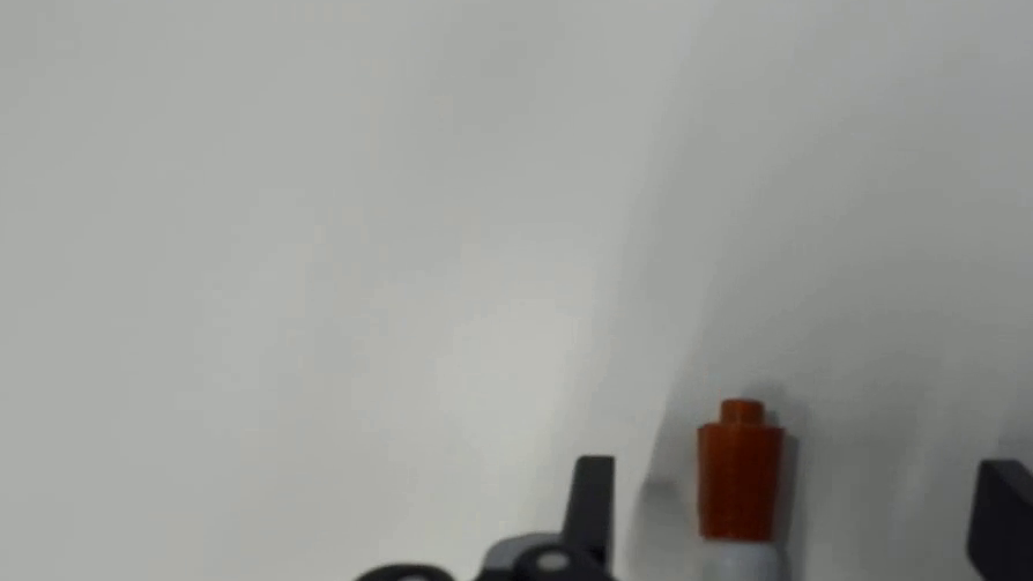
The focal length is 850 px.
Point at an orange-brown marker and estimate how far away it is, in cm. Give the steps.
Location: (738, 445)
Edge pixels: (703, 539), (772, 540)
Size in the image = sqrt((772 - 703)**2 + (540 - 539)**2) = 69 px
Actual size ~ 1.4 cm
Distance = focal length * actual size / size in the image = 850 * 1.4 / 69 = 17.2 cm
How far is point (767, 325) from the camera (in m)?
0.19
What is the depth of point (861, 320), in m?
0.18
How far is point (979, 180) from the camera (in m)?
0.18
